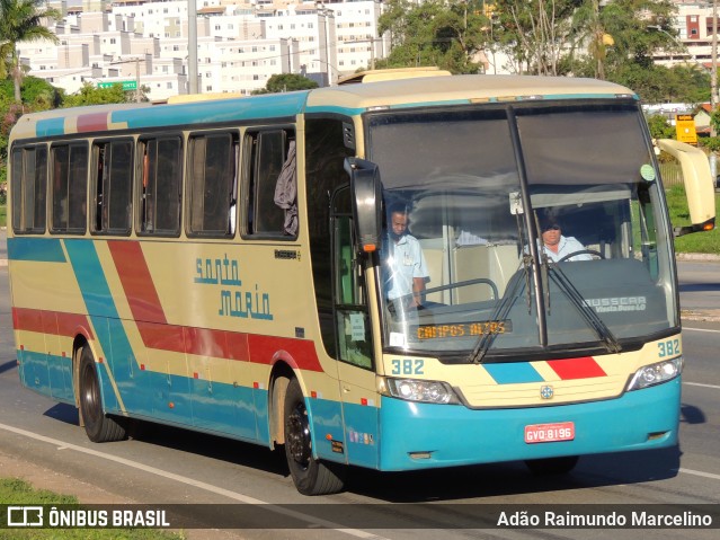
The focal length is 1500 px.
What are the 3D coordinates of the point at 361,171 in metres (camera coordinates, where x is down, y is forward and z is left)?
(-0.61, 9.28, -0.01)

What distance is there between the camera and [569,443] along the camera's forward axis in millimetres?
9727

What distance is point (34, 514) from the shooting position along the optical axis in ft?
32.6

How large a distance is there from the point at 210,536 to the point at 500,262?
2.55m

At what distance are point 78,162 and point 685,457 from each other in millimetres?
6755

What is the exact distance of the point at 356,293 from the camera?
10000 mm

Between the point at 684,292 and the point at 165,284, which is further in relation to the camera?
the point at 684,292

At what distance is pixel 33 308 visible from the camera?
1598 centimetres

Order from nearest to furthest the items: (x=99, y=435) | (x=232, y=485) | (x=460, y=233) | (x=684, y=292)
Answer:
(x=460, y=233), (x=232, y=485), (x=99, y=435), (x=684, y=292)

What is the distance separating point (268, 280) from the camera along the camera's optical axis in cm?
1138

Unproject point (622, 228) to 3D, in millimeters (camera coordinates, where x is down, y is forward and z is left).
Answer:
(-283, 10180, -1781)

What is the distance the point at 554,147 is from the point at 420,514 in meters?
2.62

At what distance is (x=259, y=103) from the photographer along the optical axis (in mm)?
11726

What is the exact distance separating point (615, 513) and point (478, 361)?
1369 millimetres

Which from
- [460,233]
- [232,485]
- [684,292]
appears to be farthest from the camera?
[684,292]

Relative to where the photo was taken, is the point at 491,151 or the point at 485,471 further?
the point at 485,471

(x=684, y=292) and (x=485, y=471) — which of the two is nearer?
(x=485, y=471)

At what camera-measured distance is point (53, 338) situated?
1558cm

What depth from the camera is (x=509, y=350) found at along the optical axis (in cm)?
963

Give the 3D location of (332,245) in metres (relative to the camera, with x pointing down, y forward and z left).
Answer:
(-0.17, 10.34, 0.19)

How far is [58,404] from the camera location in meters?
17.7

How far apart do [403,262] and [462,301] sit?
0.46 meters

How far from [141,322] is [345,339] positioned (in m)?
3.88
